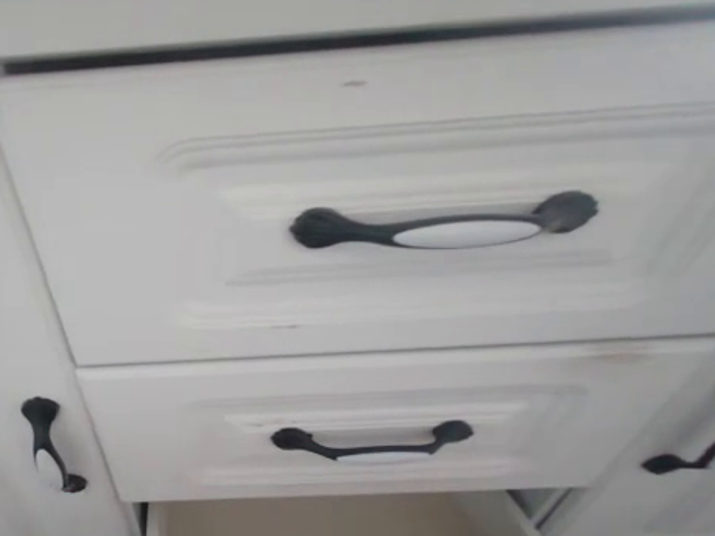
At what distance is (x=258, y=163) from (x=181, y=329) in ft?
0.41

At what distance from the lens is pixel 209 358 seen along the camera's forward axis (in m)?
0.29

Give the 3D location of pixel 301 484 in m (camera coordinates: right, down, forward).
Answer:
(-0.040, 0.248, 0.400)

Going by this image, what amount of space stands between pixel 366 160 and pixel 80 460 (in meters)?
0.33

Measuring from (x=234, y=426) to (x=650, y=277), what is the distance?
265mm

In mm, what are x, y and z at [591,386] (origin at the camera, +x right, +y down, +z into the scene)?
(146, 107, 383)

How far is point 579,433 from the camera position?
41.7 cm

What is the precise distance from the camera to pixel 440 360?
0.33m

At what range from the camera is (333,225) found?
238 millimetres

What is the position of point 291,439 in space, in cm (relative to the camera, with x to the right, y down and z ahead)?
(-4.1, 15.8, 32.8)

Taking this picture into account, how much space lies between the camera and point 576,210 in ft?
0.93

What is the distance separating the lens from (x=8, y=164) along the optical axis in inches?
7.41

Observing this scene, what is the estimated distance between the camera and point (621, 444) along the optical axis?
0.44m

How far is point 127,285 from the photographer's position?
0.24 meters

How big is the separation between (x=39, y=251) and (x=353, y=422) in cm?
26.2

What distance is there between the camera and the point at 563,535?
0.53 meters
